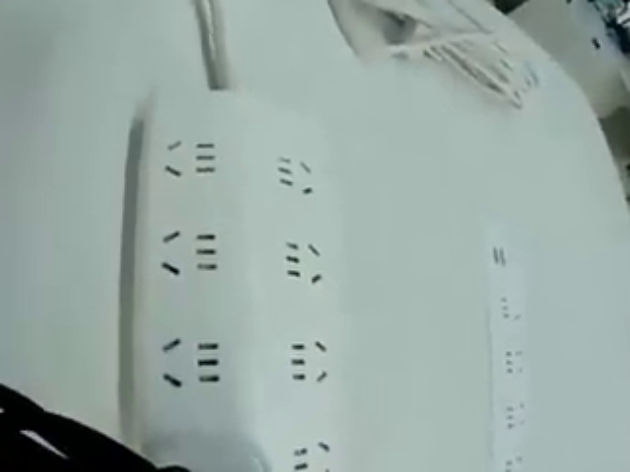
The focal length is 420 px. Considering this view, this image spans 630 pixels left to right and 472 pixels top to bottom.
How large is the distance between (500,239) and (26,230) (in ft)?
1.120

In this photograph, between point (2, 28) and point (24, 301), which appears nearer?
point (24, 301)

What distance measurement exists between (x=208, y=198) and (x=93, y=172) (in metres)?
0.064

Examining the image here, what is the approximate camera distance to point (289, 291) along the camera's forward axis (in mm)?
180

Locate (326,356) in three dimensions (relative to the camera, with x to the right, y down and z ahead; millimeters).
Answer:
(6, 54, 185)

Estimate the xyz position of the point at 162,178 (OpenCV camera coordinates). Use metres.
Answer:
(-0.065, -0.027, 0.175)

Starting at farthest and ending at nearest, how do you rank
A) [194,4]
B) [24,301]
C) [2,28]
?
[194,4] > [2,28] > [24,301]

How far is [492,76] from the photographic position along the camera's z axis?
0.402 m

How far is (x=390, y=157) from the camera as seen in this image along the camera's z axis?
0.293 meters

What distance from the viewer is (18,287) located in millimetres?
149

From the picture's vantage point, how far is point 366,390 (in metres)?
0.220

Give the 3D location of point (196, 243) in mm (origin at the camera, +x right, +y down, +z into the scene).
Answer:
(-49, 3, 169)

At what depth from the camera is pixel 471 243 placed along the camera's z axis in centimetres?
31.1

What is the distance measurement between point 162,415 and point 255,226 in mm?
89

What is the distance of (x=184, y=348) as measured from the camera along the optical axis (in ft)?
0.502

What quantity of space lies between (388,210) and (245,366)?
15.4 centimetres

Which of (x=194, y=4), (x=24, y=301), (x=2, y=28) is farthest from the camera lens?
(x=194, y=4)

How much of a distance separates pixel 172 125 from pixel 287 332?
0.359 feet

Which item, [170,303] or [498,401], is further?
[498,401]

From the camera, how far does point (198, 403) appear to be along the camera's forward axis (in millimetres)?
147

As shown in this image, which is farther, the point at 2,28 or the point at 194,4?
the point at 194,4

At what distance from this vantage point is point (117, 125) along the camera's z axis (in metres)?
0.200

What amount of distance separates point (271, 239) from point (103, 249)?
7.8 cm
